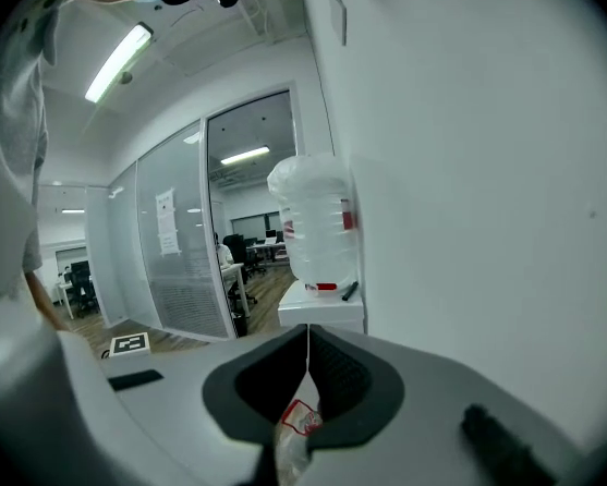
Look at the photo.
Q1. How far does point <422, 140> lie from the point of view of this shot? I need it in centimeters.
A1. About 9.9 centimeters from the camera.

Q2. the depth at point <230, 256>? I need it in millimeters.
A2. It's 2128 millimeters away.

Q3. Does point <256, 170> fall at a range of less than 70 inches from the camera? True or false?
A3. False.

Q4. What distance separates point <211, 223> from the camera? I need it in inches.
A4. It's 55.7 inches away.

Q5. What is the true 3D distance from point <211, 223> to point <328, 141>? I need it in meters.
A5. roughly 1.203 meters

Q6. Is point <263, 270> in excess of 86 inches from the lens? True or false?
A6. True.

